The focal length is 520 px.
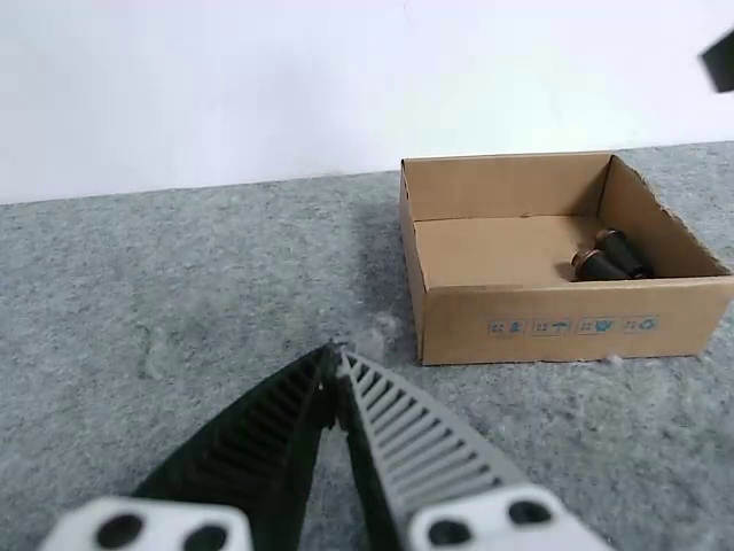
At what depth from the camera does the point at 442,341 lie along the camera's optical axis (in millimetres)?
264

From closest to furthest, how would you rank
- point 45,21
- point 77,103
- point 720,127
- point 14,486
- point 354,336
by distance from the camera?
1. point 14,486
2. point 354,336
3. point 45,21
4. point 77,103
5. point 720,127

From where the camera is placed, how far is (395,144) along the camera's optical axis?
0.456 m

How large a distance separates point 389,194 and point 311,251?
0.329 feet

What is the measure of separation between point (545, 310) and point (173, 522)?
0.213 metres

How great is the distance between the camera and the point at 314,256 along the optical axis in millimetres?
362

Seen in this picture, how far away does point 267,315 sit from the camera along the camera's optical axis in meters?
0.314

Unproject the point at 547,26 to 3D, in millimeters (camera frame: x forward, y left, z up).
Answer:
(412, -143, 197)

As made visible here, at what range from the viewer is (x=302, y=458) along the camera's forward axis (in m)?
0.100

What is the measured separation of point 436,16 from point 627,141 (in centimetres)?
22.0

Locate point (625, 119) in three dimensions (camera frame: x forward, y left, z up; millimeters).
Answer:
(468, -233, 140)

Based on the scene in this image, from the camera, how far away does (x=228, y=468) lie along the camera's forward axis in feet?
0.285

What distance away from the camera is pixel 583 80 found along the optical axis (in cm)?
44.3

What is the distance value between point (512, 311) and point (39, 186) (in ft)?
1.339

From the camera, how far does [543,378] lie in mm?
267

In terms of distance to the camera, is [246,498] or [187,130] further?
[187,130]

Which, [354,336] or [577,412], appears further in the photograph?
[354,336]

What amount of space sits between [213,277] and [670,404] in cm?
27.4

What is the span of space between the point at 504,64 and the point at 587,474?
329 millimetres

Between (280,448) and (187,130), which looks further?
(187,130)

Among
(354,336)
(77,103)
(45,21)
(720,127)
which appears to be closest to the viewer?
(354,336)

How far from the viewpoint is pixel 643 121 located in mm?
471

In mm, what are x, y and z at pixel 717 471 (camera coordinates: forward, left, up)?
(221, -150, -84)
